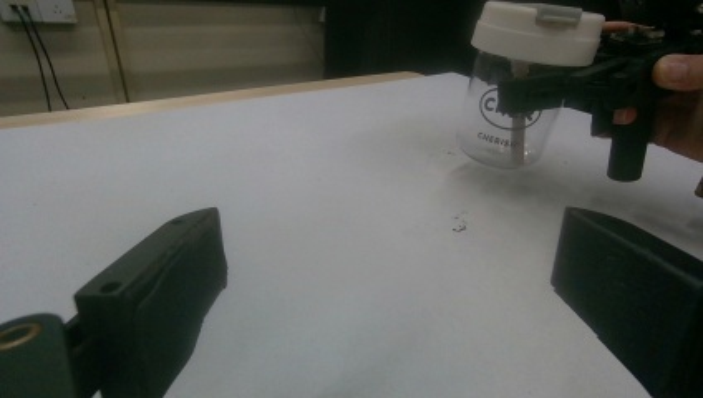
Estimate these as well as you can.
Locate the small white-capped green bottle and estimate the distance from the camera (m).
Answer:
I don't see a small white-capped green bottle.
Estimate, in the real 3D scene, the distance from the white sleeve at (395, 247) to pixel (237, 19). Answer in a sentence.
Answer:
I don't see a white sleeve.
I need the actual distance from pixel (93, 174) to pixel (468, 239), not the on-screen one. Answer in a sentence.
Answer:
The straight-line distance between pixel (93, 174) and pixel (468, 239) is 0.275 m.
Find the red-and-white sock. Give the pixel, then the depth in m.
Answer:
There isn't a red-and-white sock in this view.
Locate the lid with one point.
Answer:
(536, 30)
